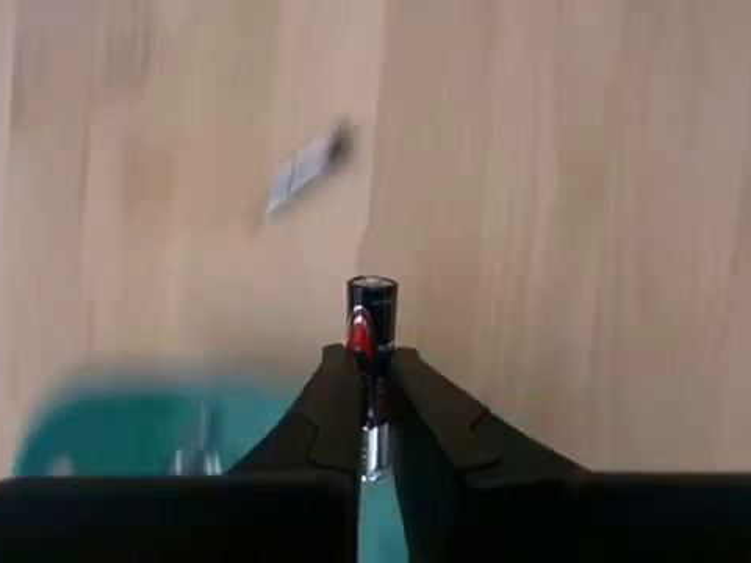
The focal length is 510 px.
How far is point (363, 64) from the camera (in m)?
0.212
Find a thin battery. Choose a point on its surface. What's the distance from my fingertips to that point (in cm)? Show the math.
Where the fingertips would meet: at (380, 375), depth ≈ 11.0 cm
Thin battery: at (316, 158), depth ≈ 21.7 cm
Forward = object depth − fingertip depth = 21.7 − 11.0 = 10.7 cm
Right of the fingertips ≈ -1.7 cm
Down from the fingertips ≈ -7.4 cm
Distance = √(forward² + right² + down²) = √(10.7² + (-1.7)² + (-7.4)²) = 13.1 cm
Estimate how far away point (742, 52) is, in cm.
18.3
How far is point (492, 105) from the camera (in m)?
0.202
